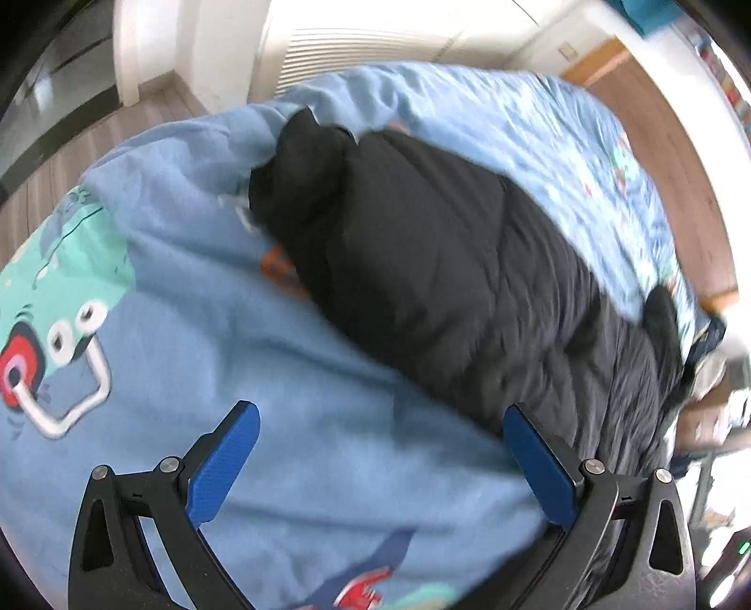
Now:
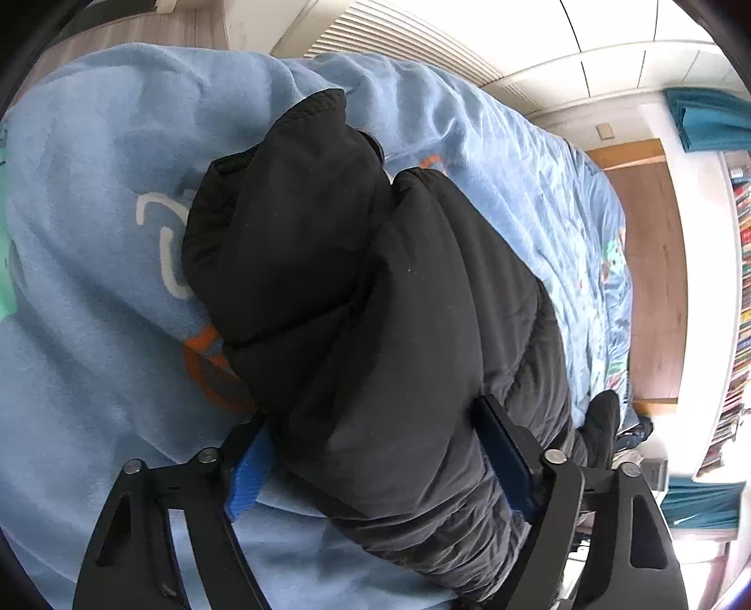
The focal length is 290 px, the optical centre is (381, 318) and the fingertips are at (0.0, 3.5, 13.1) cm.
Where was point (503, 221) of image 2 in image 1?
[472, 150]
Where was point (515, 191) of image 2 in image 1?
[478, 126]
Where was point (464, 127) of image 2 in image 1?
[406, 95]
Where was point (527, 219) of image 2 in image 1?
[500, 145]
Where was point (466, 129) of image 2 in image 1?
[408, 96]
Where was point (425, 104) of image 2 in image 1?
[371, 92]
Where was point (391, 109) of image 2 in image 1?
[349, 104]
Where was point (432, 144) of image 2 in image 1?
[388, 115]
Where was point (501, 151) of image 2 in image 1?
[451, 101]
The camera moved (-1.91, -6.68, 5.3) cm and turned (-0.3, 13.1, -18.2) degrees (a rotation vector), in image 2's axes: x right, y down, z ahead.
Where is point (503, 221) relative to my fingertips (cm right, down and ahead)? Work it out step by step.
In image 1: (472, 150)
Lens distortion: too large to triangulate
Depth by eye ≈ 22.5 cm
Right of the camera ≈ 10.6 cm
Down from the camera ≈ -8.4 cm
From the fingertips = (right, down, depth) - fingertips = (10.6, -8.4, 22.5) - (0.0, 3.5, 13.1) = (10.6, -11.9, 9.4) cm
Between the fingers? no
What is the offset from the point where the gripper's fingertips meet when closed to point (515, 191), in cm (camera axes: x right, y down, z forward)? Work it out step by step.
In image 1: (478, 126)
Lens distortion: too large to triangulate
Depth by eye ≈ 24.8 cm
Right of the camera ≈ 13.4 cm
Down from the camera ≈ -12.7 cm
From the fingertips = (right, down, depth) - fingertips = (13.4, -12.7, 24.8) - (0.0, 3.5, 13.1) = (13.4, -16.2, 11.7) cm
Between the fingers? no
